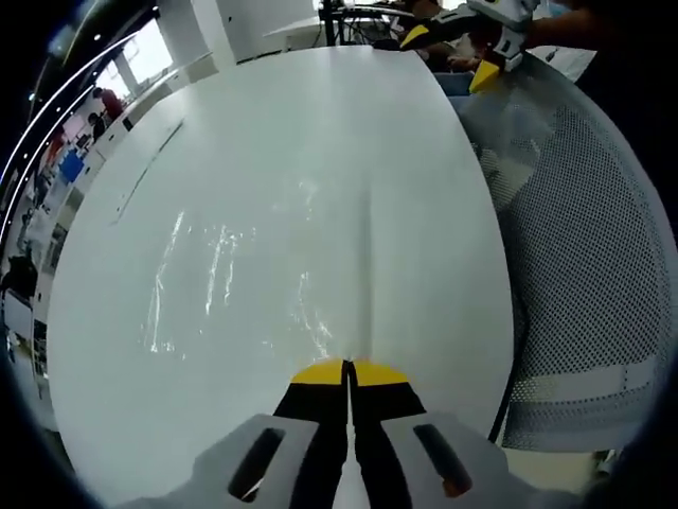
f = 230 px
> Between the spot at [206, 300] and the spot at [414, 170], which is nearer the lens?
The spot at [206, 300]
> How far off is the spot at [248, 189] from whoever took this picture?
22.9 cm
> How far is the spot at [321, 373] from me, looking through this camera?
9.3 cm
> If I'm looking through this camera, how far away is the spot at [370, 319]?
16.2 cm
